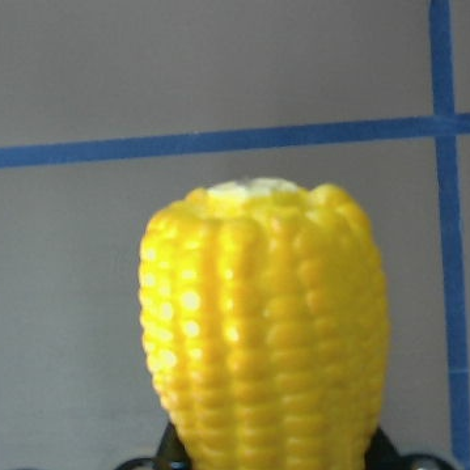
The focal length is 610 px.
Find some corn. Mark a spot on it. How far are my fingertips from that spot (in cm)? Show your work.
Where the fingertips would meet: pixel (263, 418), depth ~ 16.0 cm
Corn: pixel (263, 309), depth ~ 10.3 cm
Forward = object depth - fingertip depth = 10.3 - 16.0 = -5.7 cm
Right of the fingertips ~ -0.4 cm
Down from the fingertips ~ -3.9 cm
Straight-line distance = sqrt(forward**2 + right**2 + down**2) = sqrt((-5.7)**2 + (-0.4)**2 + (-3.9)**2) = 6.9 cm
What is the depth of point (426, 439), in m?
0.288
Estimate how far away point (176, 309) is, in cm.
10.7
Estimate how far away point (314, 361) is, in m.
0.104
